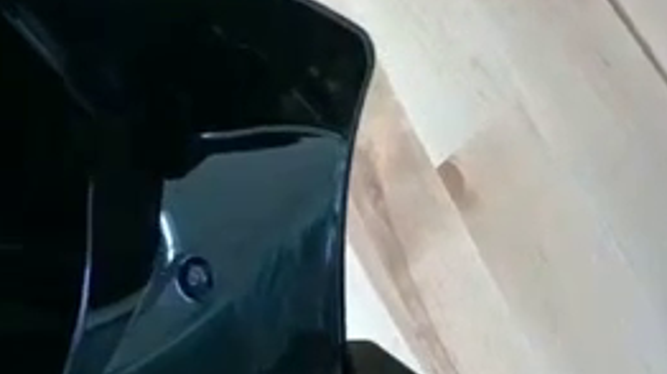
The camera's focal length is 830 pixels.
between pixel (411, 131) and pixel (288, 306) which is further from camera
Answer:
pixel (411, 131)
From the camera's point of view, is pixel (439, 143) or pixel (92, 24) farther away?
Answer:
pixel (439, 143)
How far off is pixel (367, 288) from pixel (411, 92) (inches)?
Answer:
3.2 inches
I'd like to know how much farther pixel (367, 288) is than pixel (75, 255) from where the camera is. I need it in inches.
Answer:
8.0 inches
